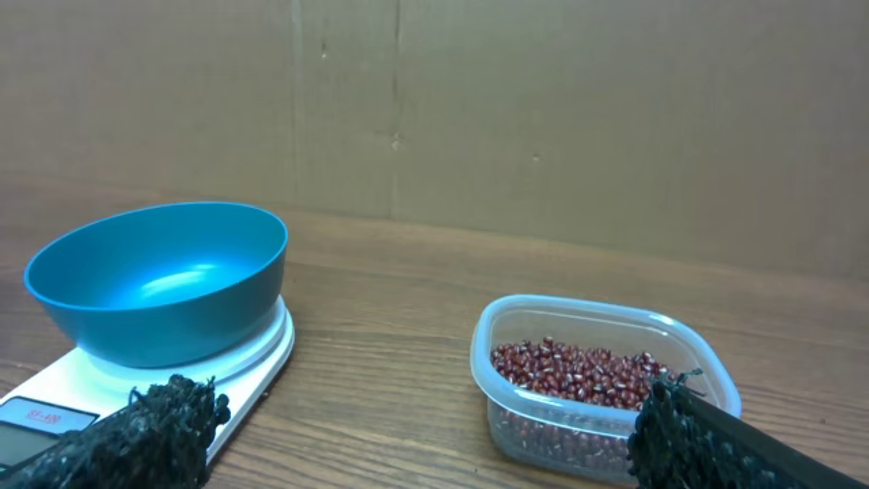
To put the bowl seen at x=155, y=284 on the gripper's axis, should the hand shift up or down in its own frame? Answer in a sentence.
Move down.

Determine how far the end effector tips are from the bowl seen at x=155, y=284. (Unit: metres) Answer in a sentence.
That's about 0.366 m.

